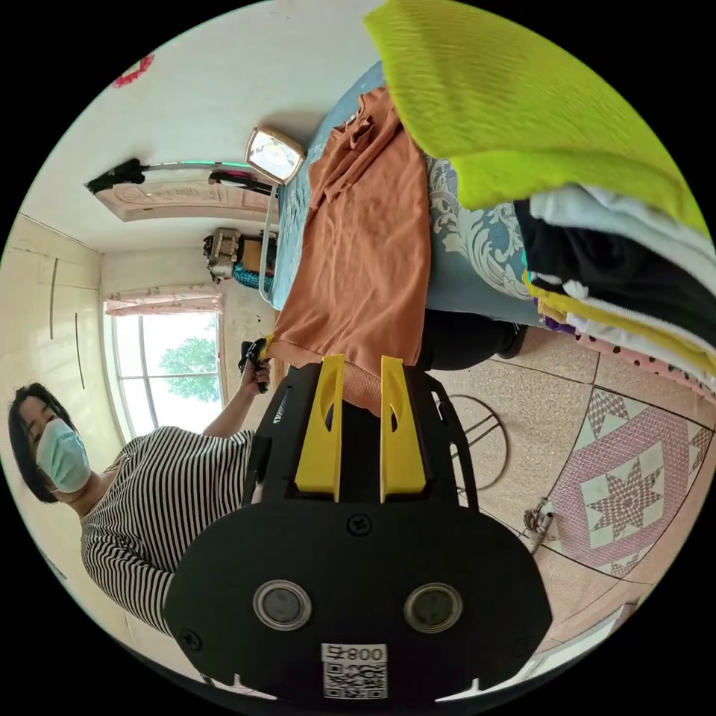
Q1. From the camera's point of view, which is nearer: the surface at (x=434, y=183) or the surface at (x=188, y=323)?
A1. The surface at (x=434, y=183).

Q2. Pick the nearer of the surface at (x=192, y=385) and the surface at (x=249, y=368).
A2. The surface at (x=249, y=368).

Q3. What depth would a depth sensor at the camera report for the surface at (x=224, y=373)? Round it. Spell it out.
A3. Two hundred eighty-five centimetres.

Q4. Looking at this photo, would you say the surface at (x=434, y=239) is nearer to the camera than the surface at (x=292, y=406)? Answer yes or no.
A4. No.

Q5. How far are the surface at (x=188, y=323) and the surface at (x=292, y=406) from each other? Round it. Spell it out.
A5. Three hundred fifty-seven centimetres.

